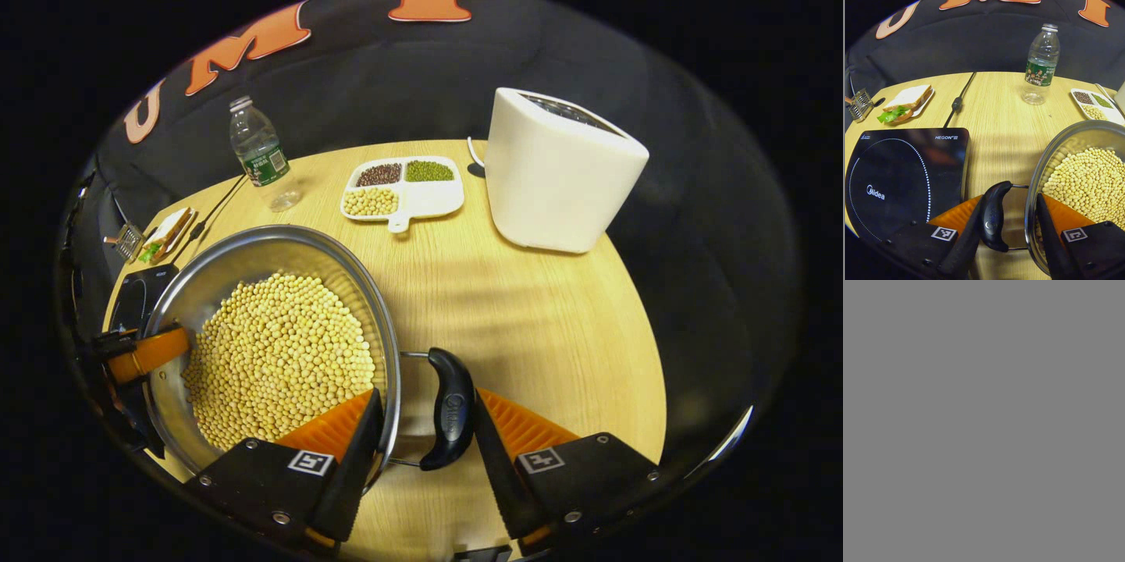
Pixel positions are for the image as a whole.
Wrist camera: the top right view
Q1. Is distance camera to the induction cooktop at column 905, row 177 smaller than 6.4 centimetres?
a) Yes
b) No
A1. b

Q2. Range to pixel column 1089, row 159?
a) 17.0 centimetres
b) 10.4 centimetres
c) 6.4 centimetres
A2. a

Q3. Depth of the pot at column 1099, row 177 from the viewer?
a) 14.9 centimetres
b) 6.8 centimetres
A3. a

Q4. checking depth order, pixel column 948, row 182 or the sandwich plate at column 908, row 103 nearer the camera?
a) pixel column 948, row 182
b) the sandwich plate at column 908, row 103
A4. a

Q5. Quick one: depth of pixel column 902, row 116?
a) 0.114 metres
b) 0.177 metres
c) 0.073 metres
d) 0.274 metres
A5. d

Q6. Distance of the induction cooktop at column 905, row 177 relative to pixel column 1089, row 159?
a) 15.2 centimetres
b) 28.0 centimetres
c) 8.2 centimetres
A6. b

